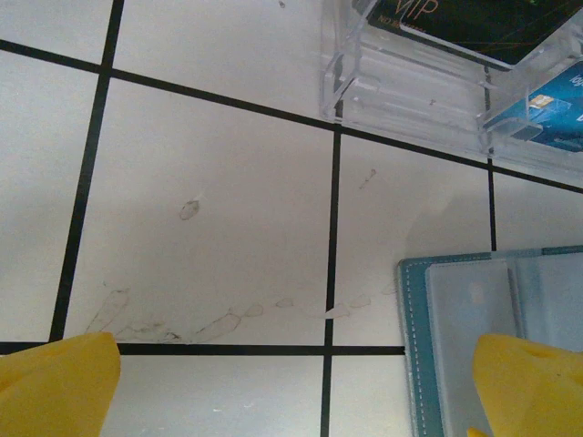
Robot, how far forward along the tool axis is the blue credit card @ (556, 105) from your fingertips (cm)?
12.3 centimeters

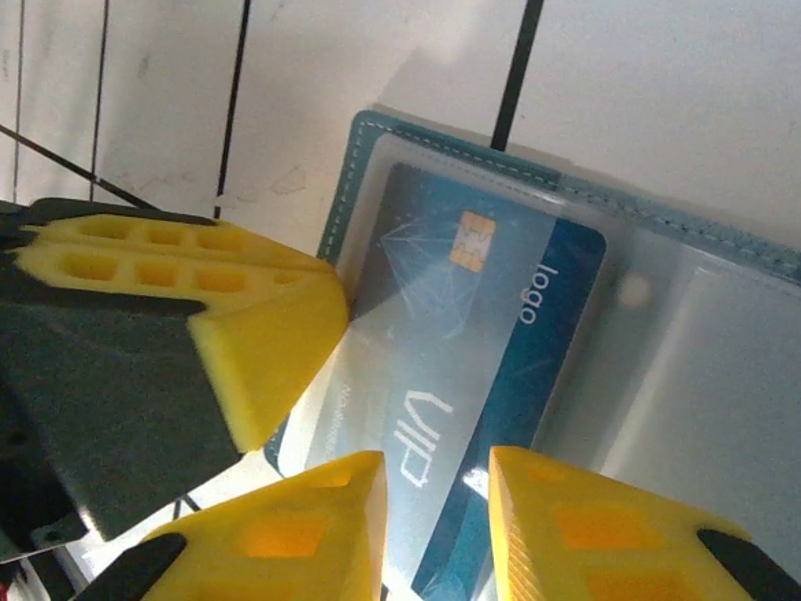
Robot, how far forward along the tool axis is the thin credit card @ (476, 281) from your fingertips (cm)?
3.0 centimeters

